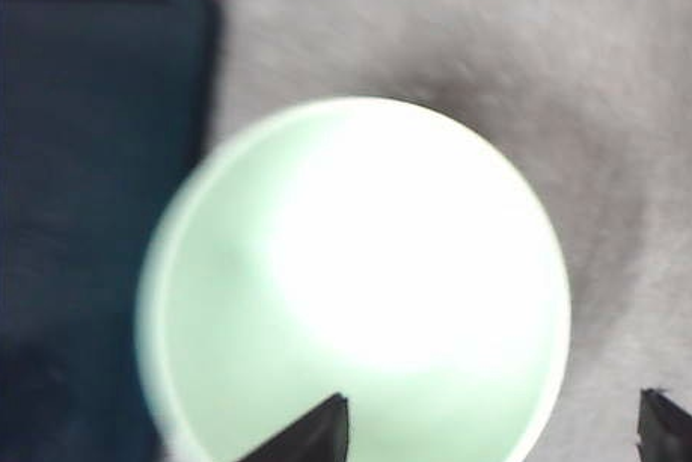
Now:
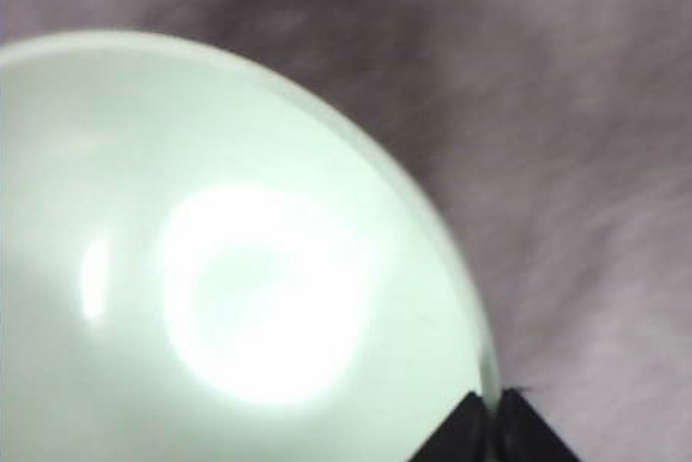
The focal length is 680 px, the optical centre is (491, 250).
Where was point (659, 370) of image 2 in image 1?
[675, 374]
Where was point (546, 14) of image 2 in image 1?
[596, 138]
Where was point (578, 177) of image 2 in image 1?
[617, 239]
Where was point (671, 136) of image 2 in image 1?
[678, 213]
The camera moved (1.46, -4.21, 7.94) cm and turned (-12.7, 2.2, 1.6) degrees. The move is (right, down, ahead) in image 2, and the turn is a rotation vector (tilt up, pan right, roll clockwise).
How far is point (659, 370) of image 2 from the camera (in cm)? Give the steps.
Same point in image 1: (675, 374)
Lens distortion: small
Without the rotation = (675, 374) rotated by (12.7, -2.2, -1.6) degrees = (646, 217)
Disparity in y = 217 − 370 = -153 px
Pixels from centre = 217 − 250 = -33 px
Depth = (focal length × move down − pixels from centre × move ahead) / disparity = (680 × (-4.21) − (-33) × 7.94) / (-153) = (-2862.8 − (-262.02)) / (-153) = -2600.78 / (-153) = 17.0 cm
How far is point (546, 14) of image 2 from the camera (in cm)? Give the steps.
Same point in image 1: (596, 138)
Lens distortion: small
Without the rotation = (596, 138) rotated by (12.7, -2.2, -1.6) degrees = (570, -27)
Disparity in y = -27 − 14 = -41 px
Pixels from centre = -27 − 250 = -277 px
Depth = (focal length × move down − pixels from centre × move ahead) / disparity = (680 × (-4.21) − (-277) × 7.94) / (-41) = (-2862.8 − (-2199.38)) / (-41) = -663.42 / (-41) = 16.2 cm
